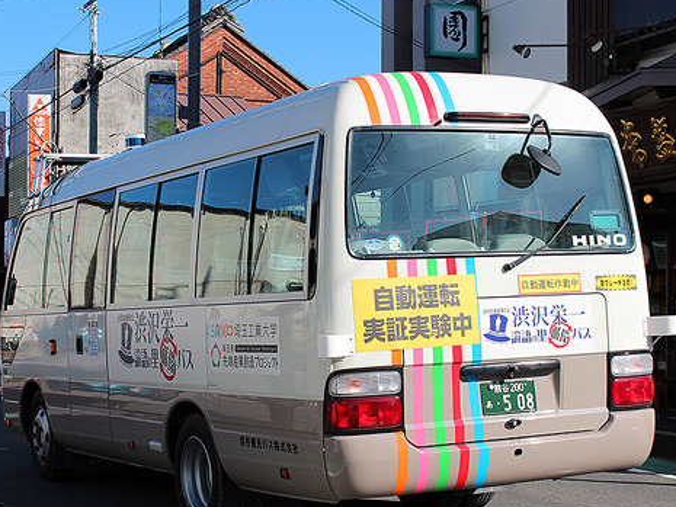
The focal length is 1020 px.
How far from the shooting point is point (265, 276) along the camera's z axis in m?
6.39

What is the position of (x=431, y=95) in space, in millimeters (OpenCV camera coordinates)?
(572, -975, 6293)

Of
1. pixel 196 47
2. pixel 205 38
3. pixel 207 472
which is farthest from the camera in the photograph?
pixel 205 38

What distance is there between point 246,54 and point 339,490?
45.3 m

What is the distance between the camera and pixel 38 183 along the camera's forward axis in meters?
17.4

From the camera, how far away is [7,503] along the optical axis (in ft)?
28.6

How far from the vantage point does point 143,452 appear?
794cm

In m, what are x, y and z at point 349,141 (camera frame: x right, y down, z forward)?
(0.07, -0.66, 5.99)

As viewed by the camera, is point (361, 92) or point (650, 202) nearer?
point (361, 92)

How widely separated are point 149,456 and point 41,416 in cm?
276

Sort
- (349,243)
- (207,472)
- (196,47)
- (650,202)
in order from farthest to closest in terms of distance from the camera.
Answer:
1. (196,47)
2. (650,202)
3. (207,472)
4. (349,243)

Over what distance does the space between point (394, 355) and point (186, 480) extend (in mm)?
2286

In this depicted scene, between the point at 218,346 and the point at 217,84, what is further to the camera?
the point at 217,84

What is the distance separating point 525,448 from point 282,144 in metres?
2.38

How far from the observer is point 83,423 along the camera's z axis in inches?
357

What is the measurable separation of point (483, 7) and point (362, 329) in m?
14.0

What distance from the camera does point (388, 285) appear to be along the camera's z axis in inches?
229

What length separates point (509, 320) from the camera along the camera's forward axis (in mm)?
6086

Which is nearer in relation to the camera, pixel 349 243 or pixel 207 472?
pixel 349 243

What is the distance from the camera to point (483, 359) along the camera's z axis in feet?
19.6

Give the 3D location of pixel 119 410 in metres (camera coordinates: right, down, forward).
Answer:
(-1.78, 1.28, 8.29)

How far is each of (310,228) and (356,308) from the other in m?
0.58

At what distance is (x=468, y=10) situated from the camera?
1802cm
